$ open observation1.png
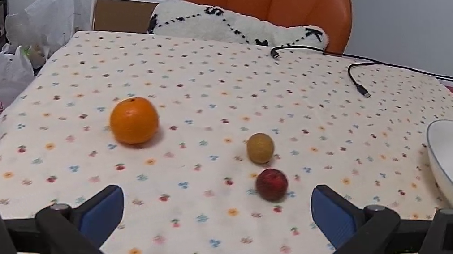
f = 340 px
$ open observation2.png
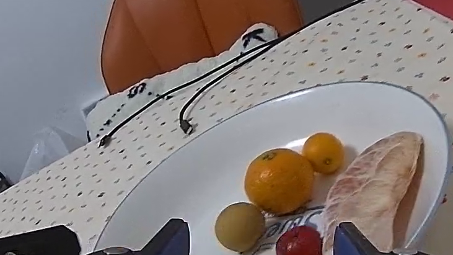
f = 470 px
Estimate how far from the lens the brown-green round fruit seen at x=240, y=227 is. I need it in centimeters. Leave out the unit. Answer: 24
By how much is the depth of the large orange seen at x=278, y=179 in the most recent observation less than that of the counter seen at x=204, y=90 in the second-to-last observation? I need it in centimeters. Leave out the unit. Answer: 14
